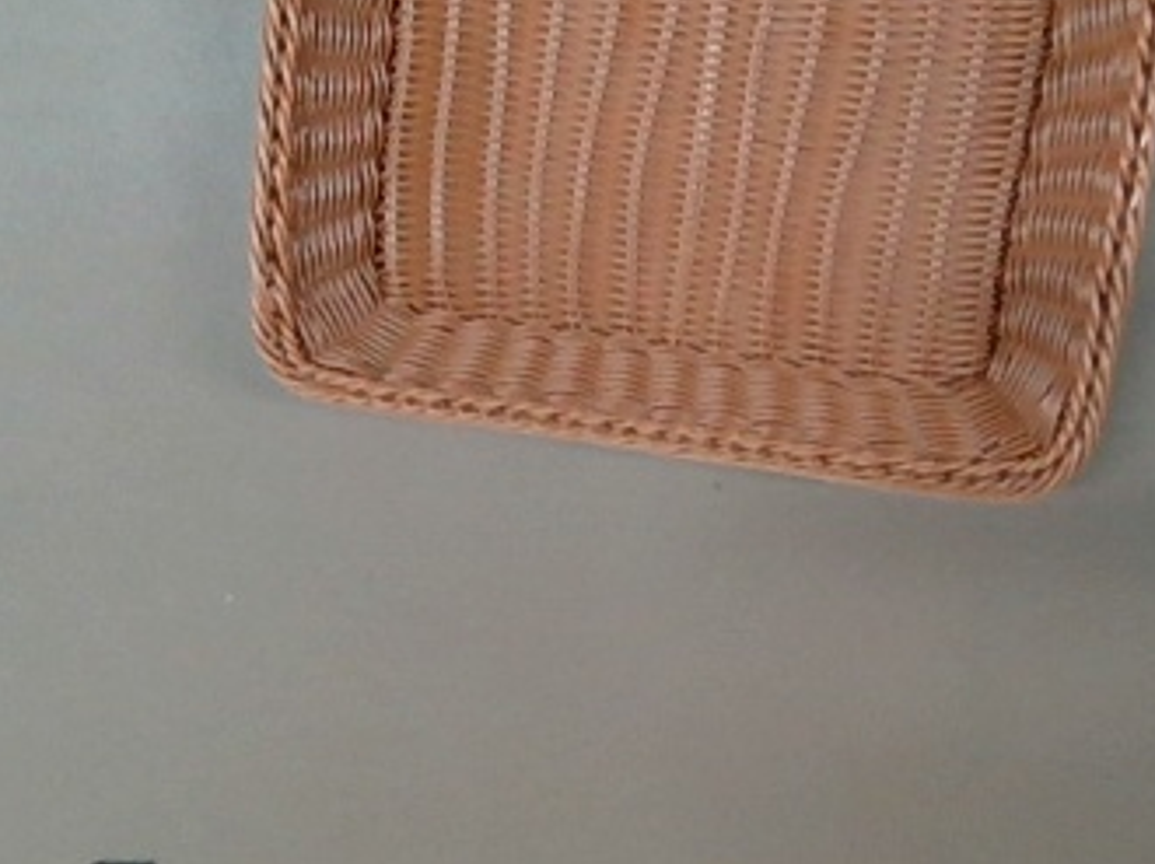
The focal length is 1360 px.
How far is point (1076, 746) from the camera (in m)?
0.627
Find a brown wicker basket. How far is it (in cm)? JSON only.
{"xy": [701, 127], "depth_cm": 57.8}
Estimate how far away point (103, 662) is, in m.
0.651
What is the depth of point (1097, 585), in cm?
61.1
